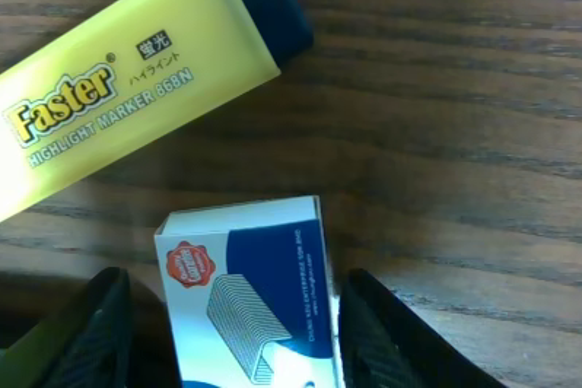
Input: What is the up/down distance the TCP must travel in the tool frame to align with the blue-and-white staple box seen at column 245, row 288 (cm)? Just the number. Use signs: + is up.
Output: +0.8
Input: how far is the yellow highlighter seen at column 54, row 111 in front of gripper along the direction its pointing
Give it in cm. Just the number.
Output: 0.7
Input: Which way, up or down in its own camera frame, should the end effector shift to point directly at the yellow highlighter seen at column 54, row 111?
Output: up
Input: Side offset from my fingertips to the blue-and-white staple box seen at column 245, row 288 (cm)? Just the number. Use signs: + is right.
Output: +0.4
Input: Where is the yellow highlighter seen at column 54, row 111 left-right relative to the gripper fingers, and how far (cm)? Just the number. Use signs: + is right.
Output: -3.1
